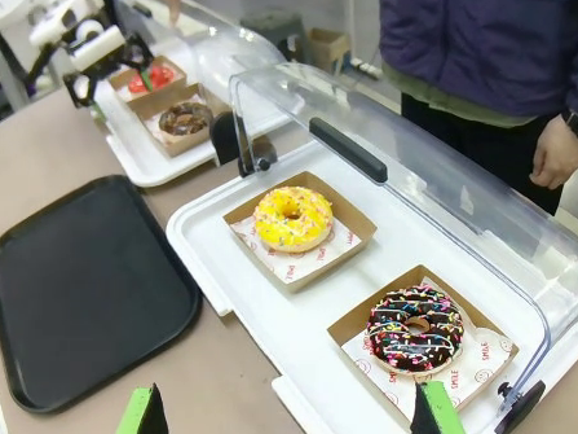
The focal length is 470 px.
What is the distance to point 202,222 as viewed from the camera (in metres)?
0.647

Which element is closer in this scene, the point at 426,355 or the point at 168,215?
the point at 426,355

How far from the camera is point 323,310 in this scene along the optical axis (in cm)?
51.0

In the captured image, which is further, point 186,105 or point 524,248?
point 186,105

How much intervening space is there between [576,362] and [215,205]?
492 mm

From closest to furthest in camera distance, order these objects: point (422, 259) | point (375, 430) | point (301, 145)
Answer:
1. point (375, 430)
2. point (422, 259)
3. point (301, 145)

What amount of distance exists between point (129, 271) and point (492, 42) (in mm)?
549

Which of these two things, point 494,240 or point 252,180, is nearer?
point 494,240

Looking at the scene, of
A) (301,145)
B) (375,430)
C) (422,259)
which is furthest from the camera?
(301,145)

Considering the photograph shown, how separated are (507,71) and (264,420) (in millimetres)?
494

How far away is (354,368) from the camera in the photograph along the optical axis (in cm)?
44.7

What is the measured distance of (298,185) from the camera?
25.24 inches

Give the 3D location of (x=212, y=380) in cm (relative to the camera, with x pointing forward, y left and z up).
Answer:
(48.9, 8.5, -17.6)

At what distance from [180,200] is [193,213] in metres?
0.077

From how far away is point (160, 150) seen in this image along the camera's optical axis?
2.522ft

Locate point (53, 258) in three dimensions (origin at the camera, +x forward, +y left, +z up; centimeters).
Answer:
(64.7, 35.4, -5.7)

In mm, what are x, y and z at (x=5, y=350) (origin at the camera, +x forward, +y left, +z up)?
(541, 385, -172)

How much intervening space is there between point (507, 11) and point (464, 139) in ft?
0.792

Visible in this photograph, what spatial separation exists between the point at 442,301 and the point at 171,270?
34.0 centimetres

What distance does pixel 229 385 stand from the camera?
0.478 metres

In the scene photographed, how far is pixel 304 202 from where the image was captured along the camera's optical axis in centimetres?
57.7

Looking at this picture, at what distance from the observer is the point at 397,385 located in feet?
1.350

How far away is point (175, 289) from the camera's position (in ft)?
1.882
